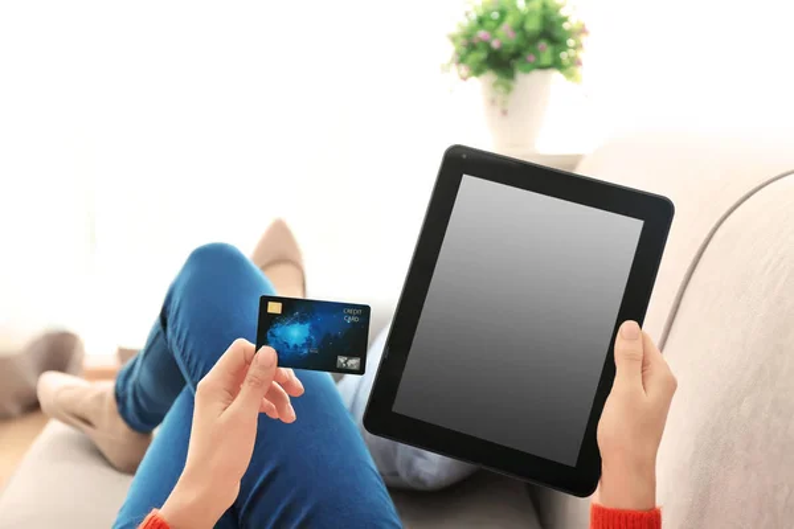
farther one between pixel <93, 271> and the white flower pot @ <518, 111>:
Pixel <93, 271>.
the tablet computer @ <518, 318>–the white flower pot @ <518, 111> distance:
0.95 meters.
the tablet computer @ <518, 318> distance from lens:
1.06 meters.
distance camera to pixel <189, 60>:
2.18 meters.
